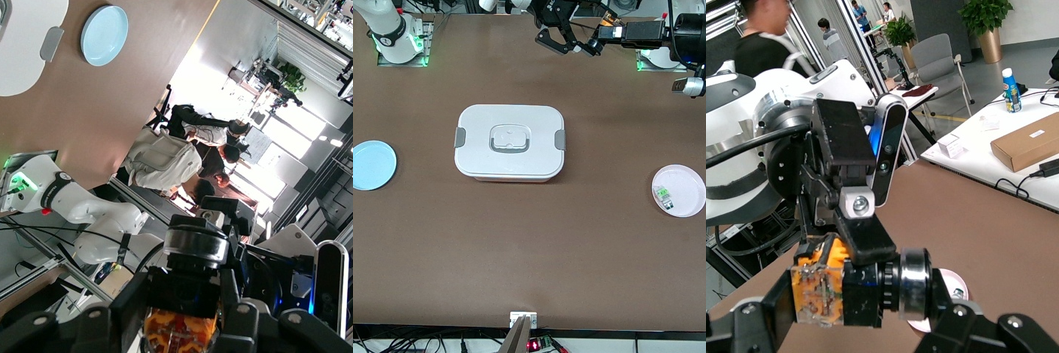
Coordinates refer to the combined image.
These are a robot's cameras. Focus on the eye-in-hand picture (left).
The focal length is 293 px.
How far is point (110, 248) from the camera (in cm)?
85.8
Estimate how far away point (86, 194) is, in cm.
93.3
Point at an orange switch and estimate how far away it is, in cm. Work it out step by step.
Location: (181, 328)
Endpoints: (143, 330), (214, 330)
Span in pixels = 214 - 143 = 71 px
Real span ~ 3.6 cm
Depth = focal length * real span / span in pixels = 293 * 3.6 / 71 = 14.9 cm
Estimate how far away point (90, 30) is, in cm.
78.9
